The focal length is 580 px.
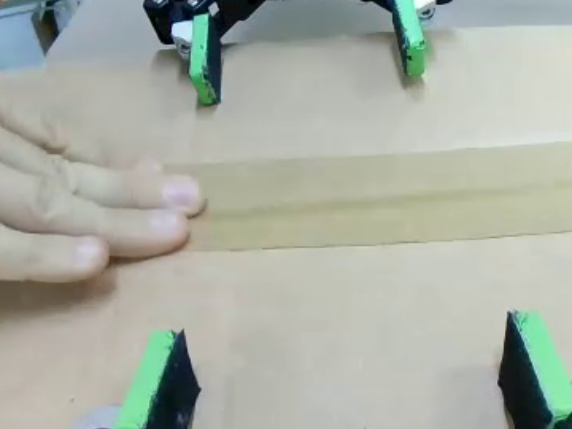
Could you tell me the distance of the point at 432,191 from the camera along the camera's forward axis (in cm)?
20.0

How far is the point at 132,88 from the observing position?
26.9 centimetres

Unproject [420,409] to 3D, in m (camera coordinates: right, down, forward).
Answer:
(0.033, 0.049, 0.136)

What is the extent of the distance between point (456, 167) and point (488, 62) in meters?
0.076

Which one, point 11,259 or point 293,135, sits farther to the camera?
point 293,135

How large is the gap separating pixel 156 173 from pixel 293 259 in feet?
0.205

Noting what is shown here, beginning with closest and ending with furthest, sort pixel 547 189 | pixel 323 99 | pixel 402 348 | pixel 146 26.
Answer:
pixel 402 348
pixel 547 189
pixel 323 99
pixel 146 26

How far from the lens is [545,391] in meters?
0.105

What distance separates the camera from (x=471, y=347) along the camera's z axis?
0.477ft

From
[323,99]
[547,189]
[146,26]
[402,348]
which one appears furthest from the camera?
[146,26]

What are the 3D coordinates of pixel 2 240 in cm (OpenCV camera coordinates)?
(-8.6, 0.9, 16.1)

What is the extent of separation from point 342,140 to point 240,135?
0.042m

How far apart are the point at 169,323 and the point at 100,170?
6.9cm

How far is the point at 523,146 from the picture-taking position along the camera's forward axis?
0.209 m

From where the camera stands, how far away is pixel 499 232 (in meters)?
0.176

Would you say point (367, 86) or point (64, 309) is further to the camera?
point (367, 86)

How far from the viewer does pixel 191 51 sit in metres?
0.245

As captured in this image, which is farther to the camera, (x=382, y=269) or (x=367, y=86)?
(x=367, y=86)

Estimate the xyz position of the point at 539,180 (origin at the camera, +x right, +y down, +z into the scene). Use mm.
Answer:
(92, -11, 196)

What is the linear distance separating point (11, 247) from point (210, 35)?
0.446 feet

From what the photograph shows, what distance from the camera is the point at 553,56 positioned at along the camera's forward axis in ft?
0.817

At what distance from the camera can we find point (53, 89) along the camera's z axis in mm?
277

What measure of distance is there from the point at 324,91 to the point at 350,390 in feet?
0.477
